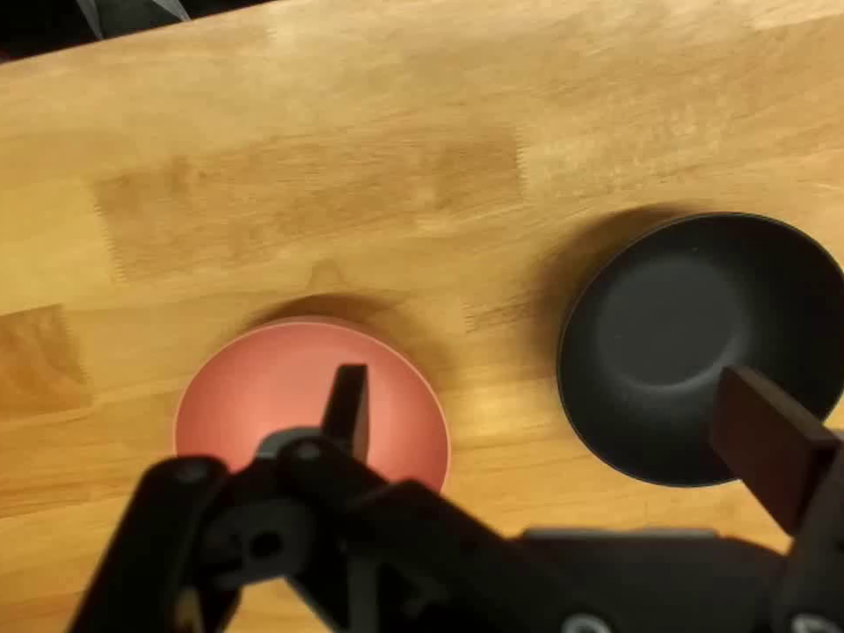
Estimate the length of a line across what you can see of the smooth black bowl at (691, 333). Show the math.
Actual span ≈ 17.4 cm
Edges: (575, 432), (835, 261)
Span in pixels = √((835 − 575)² + (432 − 261)²) = 311 px
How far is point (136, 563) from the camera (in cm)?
8.7
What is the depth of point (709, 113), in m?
0.395
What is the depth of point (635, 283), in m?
0.421
